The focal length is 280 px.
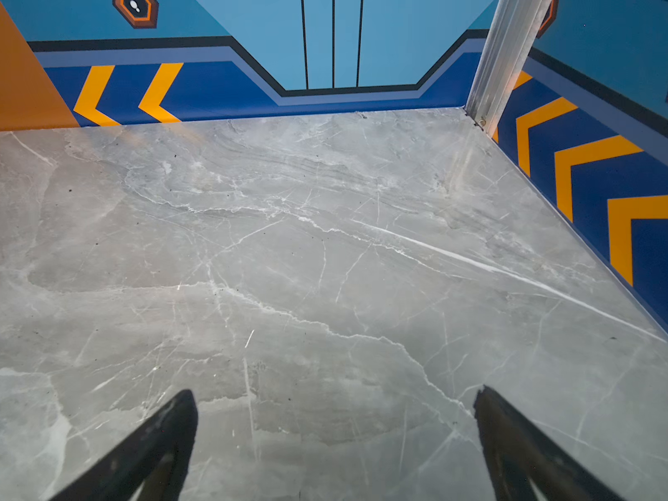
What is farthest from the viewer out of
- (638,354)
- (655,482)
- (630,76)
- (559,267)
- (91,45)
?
(91,45)

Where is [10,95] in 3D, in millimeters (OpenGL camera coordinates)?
(-416, 187, -359)

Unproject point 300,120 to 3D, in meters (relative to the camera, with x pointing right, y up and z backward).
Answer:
(-0.044, 0.162, -0.371)

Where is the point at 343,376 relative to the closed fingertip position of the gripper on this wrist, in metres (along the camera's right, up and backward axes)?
(0.006, -0.024, -0.078)

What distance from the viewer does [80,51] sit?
1.098 feet

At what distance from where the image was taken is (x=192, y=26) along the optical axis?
33.2cm

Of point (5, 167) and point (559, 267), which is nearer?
point (559, 267)

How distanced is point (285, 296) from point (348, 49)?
13.02 inches

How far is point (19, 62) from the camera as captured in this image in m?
0.34

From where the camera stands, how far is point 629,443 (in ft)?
0.50

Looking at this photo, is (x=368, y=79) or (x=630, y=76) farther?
(x=368, y=79)

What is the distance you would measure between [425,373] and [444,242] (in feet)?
0.36

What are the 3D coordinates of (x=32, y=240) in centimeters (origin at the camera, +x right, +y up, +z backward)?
(-25.5, 0.8, -24.0)

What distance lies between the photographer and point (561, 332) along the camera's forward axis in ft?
0.63

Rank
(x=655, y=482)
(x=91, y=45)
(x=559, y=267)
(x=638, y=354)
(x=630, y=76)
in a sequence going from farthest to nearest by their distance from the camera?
(x=91, y=45), (x=630, y=76), (x=559, y=267), (x=638, y=354), (x=655, y=482)

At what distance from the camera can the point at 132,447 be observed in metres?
0.07

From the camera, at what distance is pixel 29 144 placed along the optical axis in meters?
0.33

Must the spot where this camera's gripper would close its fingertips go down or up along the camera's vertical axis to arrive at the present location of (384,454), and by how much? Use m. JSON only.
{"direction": "down", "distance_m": 0.052}

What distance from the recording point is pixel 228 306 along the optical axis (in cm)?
20.3

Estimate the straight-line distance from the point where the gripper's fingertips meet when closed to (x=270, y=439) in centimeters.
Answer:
8.3

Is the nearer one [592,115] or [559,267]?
[559,267]

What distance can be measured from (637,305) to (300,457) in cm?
25.4

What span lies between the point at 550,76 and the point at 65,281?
0.53 meters

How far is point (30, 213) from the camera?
0.852ft

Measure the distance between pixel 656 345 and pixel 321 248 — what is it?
23.9 cm

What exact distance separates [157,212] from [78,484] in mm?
242

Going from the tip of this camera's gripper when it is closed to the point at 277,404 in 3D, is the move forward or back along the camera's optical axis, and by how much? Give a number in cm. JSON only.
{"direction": "forward", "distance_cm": 6.9}
